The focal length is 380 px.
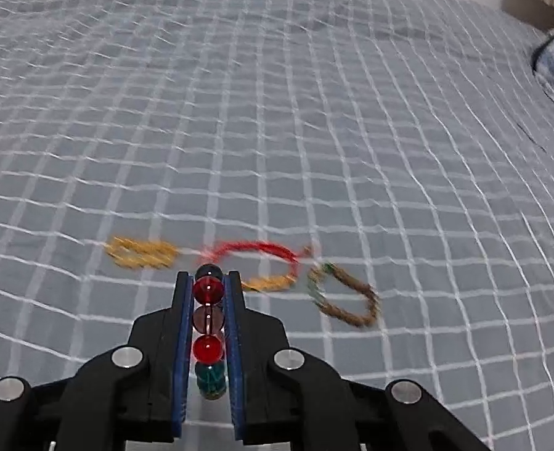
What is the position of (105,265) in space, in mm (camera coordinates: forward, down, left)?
(299, 36, 144)

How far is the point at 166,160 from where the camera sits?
0.395 metres

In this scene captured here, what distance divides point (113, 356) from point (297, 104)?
492 millimetres

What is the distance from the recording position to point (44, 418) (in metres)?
0.059

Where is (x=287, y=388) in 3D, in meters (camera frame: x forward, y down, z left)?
(0.076, 0.034, -0.003)

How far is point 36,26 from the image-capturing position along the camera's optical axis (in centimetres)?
62.1

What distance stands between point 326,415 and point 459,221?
39.1cm

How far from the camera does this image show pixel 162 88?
50.7cm

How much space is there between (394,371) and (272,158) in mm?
260

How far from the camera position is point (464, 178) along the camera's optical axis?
0.459m

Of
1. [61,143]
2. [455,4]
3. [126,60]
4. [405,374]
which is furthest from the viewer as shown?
[455,4]

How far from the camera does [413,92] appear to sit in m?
0.608

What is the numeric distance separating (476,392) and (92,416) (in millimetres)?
320

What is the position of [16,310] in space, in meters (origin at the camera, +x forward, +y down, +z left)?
(0.251, 0.075, 0.207)

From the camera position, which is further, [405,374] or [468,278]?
[468,278]

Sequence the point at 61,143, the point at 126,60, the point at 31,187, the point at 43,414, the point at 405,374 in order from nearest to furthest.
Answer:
the point at 43,414
the point at 405,374
the point at 31,187
the point at 61,143
the point at 126,60

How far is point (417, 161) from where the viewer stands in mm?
473

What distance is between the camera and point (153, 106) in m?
0.472

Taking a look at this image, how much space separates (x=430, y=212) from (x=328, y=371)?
0.363 m

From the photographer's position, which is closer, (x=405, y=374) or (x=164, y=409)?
(x=164, y=409)

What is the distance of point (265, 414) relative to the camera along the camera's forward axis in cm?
6.9

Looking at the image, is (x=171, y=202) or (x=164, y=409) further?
(x=171, y=202)

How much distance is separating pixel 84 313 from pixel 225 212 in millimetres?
159
